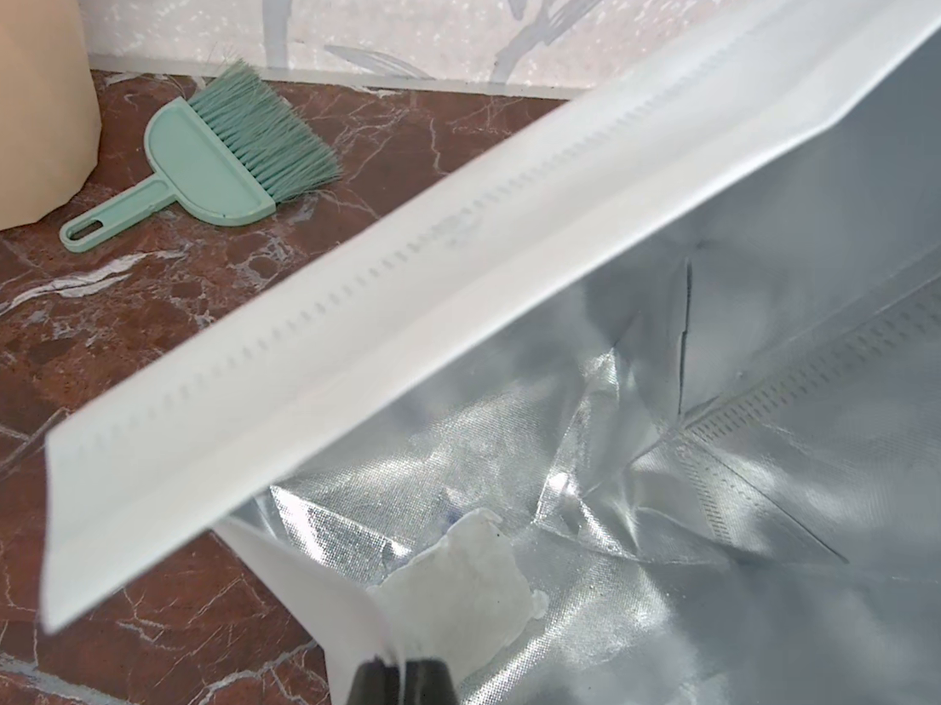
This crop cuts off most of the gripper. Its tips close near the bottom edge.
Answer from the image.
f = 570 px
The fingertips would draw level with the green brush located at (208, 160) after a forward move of 38.7 centimetres.
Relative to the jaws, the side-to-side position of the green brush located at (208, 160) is 14.6 centimetres left.
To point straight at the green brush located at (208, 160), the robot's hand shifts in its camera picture up.
